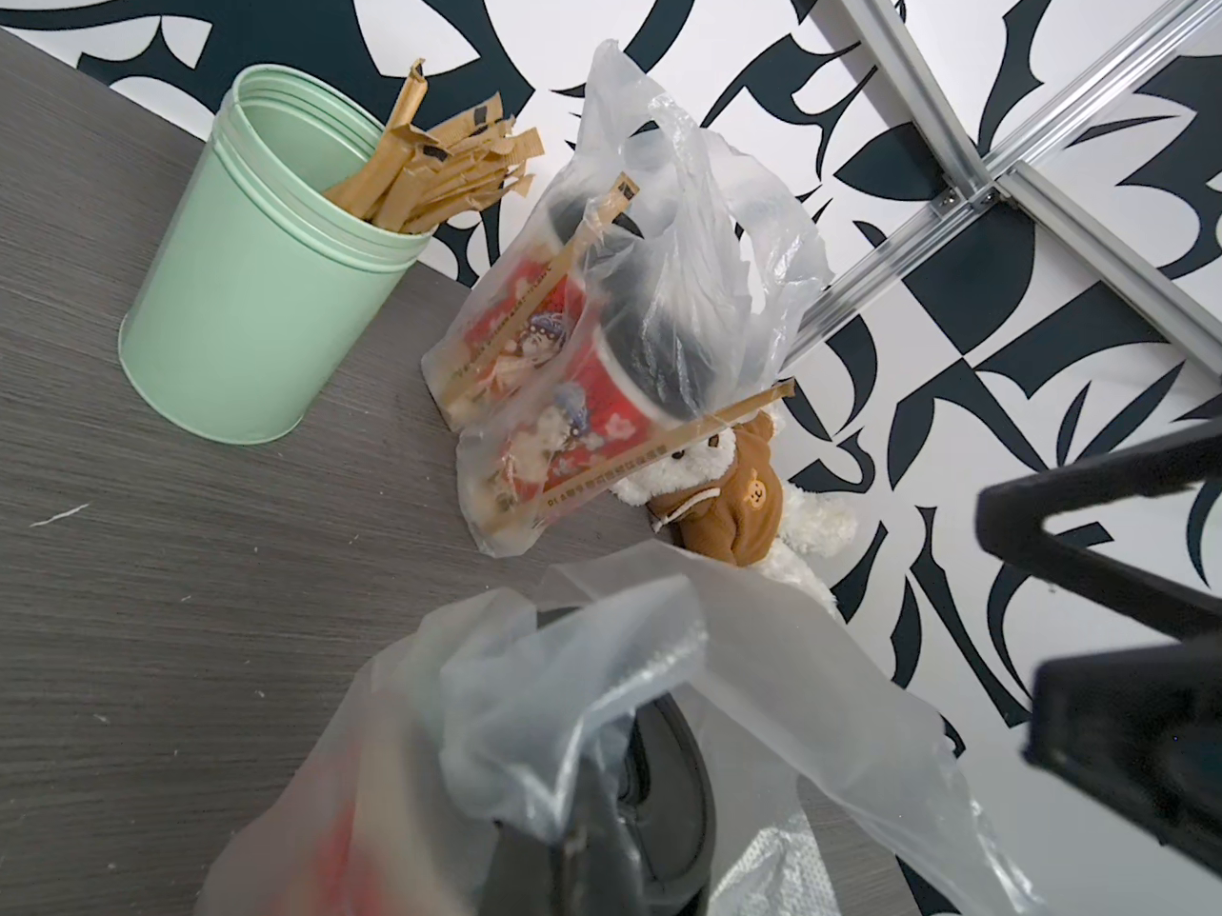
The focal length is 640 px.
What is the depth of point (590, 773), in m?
0.089
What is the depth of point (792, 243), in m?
0.390
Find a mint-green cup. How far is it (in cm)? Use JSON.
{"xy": [272, 275], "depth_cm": 28.5}
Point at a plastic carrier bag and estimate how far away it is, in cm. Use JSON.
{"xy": [697, 255], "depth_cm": 34.3}
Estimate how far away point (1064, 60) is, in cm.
66.1
